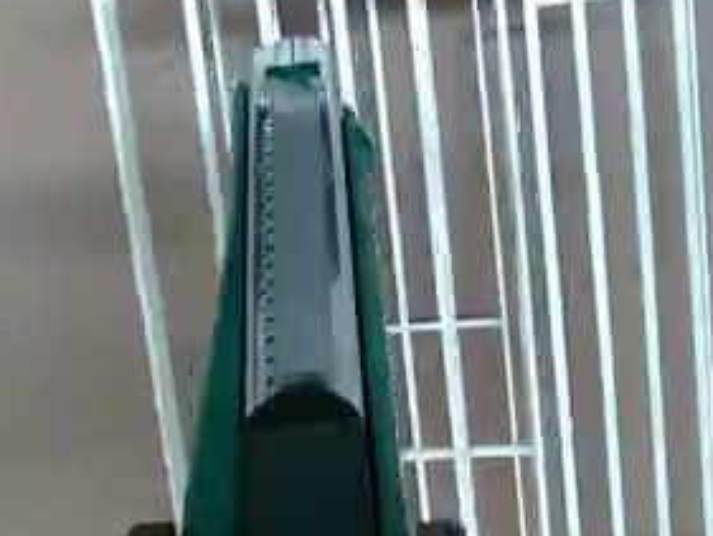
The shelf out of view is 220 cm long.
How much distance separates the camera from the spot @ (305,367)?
0.157 m
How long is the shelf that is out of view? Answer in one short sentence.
The shelf is 220 cm long.
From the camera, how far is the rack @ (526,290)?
0.407 m
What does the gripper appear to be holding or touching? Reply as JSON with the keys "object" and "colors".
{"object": "long object with a metal channel, resembling a stapler", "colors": ["green", "silver", "black"]}
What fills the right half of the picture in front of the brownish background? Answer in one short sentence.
It is a set of white wire bars, like part of a wire rack.
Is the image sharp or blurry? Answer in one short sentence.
The image is rather blurry, with little fine detail.
